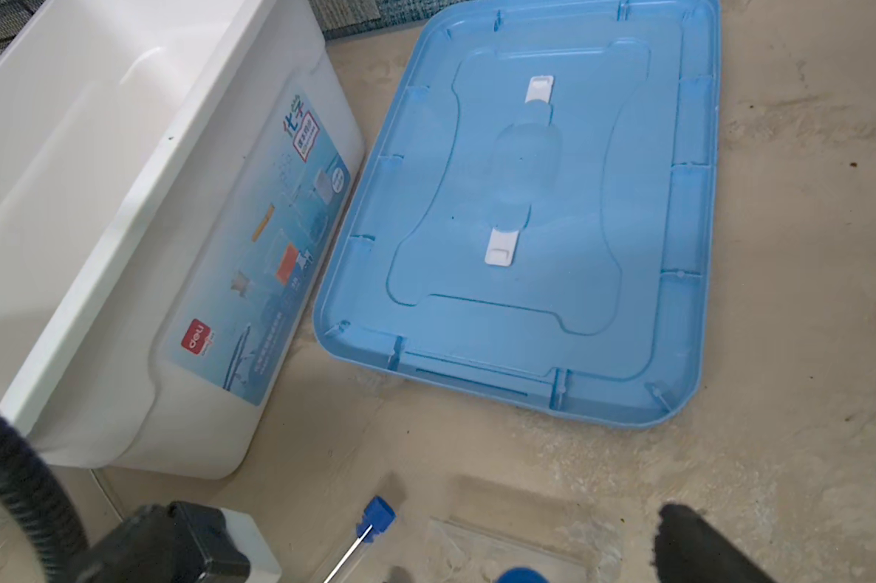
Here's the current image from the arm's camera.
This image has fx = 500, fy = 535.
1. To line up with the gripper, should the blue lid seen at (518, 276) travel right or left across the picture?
left
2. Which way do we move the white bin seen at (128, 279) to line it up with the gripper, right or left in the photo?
right
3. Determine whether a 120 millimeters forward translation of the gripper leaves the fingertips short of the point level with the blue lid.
yes
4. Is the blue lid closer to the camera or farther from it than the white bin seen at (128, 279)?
farther
